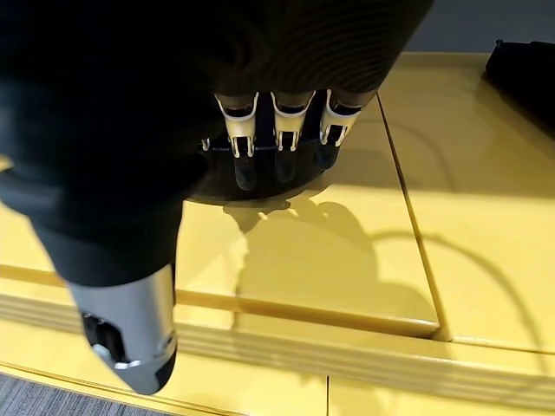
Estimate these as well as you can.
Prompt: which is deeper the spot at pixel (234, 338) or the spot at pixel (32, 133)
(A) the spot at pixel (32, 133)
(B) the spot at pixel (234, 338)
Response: (B)

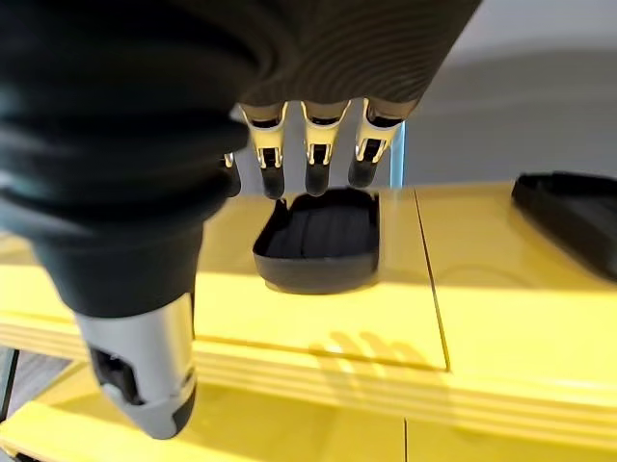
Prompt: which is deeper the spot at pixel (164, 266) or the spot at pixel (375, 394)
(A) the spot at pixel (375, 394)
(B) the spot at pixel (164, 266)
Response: (A)

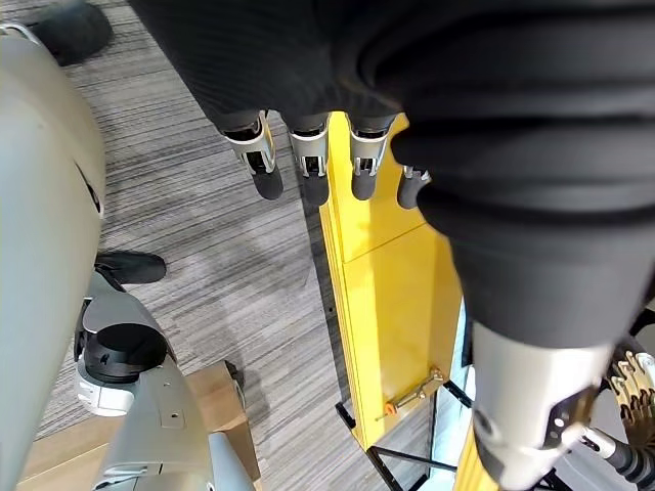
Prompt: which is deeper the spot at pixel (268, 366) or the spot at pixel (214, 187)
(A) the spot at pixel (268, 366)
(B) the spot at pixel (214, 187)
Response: (A)

